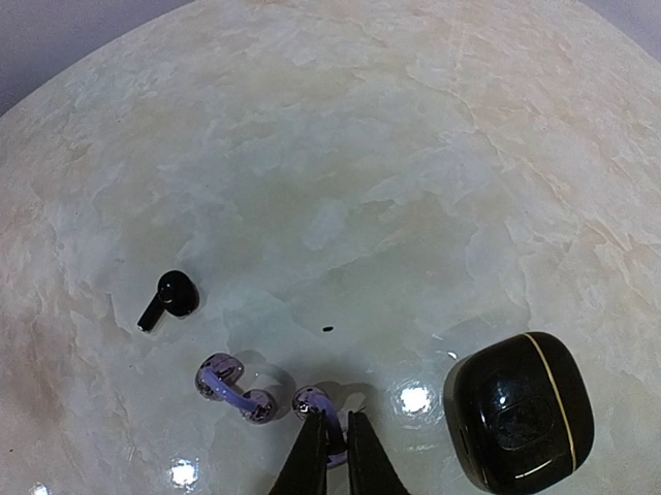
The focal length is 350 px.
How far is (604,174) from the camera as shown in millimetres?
144

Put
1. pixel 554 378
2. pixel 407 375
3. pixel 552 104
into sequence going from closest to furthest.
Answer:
1. pixel 554 378
2. pixel 407 375
3. pixel 552 104

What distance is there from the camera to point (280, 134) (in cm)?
17.4

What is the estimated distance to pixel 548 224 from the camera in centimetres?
13.6

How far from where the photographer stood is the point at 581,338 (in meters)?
0.112

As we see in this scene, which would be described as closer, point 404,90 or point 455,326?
point 455,326

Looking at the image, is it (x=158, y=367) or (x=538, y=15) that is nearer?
(x=158, y=367)

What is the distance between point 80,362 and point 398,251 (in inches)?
6.07

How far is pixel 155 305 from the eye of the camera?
134 millimetres

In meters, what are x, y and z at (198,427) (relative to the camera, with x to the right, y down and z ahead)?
(-0.051, 0.069, 0.115)

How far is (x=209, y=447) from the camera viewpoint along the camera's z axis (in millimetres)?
111

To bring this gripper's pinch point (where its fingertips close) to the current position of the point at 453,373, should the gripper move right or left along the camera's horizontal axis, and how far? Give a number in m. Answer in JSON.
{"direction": "right", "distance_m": 0.042}

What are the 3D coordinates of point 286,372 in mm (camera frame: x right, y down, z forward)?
(-16, 46, 122)

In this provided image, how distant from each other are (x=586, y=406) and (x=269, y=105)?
0.665ft

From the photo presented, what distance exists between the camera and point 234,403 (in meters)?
0.099

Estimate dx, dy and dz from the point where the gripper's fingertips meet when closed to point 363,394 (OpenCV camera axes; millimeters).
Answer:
(10, -1, 23)

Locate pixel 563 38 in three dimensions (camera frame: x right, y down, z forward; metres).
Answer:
(0.180, -0.161, 0.200)

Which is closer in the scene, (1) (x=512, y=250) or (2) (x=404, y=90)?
(1) (x=512, y=250)

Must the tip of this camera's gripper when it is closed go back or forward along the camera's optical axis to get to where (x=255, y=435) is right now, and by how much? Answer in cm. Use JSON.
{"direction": "forward", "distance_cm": 1.9}

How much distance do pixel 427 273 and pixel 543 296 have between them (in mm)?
50

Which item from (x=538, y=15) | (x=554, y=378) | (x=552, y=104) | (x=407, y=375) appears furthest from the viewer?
(x=538, y=15)

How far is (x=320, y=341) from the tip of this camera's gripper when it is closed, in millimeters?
38

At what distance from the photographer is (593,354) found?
10.9 centimetres

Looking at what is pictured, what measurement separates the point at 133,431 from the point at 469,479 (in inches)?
5.13

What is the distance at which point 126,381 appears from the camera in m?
0.125

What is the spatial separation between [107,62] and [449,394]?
0.366 meters

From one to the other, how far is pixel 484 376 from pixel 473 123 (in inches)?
5.01
